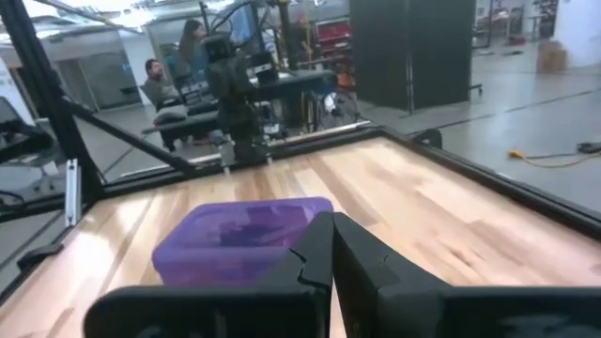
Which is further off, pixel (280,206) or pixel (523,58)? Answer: pixel (523,58)
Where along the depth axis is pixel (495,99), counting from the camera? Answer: 12.8 feet
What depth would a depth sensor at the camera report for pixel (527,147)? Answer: 8.8 feet
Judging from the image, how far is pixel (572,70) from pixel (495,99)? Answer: 3.9 feet
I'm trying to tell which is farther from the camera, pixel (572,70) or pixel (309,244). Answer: pixel (572,70)
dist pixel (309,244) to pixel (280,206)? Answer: 1.1 feet
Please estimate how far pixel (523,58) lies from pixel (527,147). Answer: 7.4 feet
